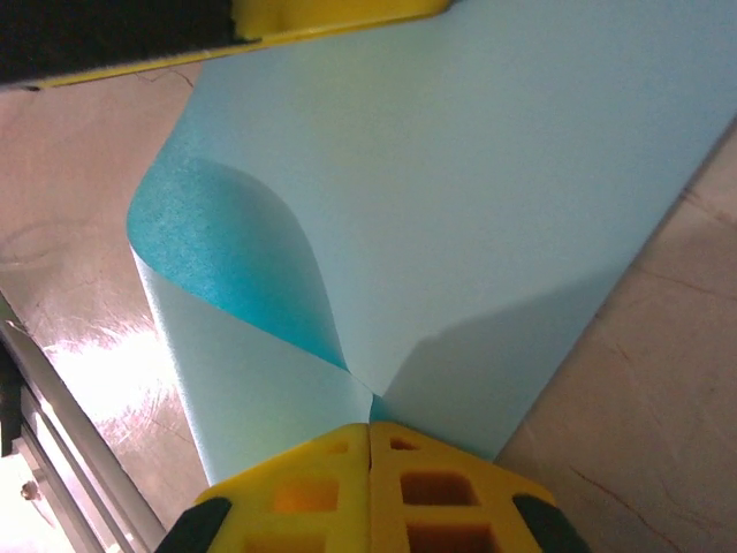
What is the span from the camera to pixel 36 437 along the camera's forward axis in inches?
9.93

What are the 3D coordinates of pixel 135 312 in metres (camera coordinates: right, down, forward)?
(-0.077, 0.012, 0.152)

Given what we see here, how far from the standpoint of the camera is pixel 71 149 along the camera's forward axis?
0.523 ft

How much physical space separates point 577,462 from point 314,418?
0.176ft

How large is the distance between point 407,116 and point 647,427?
0.061m

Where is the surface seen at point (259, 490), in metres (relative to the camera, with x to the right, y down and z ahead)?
(-0.015, 0.031, 0.066)

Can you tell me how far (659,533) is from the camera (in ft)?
0.213

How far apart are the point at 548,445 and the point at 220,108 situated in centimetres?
9.9

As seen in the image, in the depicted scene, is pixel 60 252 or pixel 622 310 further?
pixel 60 252

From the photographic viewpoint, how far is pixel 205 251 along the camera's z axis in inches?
4.42

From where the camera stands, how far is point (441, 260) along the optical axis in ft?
0.257

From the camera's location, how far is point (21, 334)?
235 millimetres

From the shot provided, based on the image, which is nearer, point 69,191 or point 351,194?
point 351,194

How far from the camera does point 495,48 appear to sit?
6.7 cm

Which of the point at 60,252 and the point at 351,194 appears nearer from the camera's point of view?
the point at 351,194

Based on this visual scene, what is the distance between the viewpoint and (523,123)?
0.066m

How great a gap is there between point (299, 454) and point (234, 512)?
0.017 metres

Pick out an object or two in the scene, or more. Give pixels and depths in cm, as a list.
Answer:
- paper [484,186]: 7.2 cm
